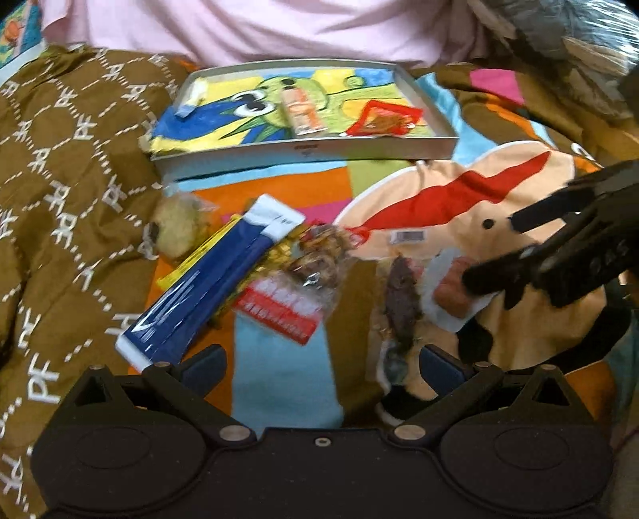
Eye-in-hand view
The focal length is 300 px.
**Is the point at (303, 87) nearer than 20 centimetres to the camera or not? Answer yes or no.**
No

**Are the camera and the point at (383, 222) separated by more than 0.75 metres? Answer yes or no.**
No

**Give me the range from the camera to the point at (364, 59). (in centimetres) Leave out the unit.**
46.1

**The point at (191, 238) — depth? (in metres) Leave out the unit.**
0.226

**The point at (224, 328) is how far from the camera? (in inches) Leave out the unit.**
7.9

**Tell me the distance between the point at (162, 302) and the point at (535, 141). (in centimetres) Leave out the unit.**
45.5

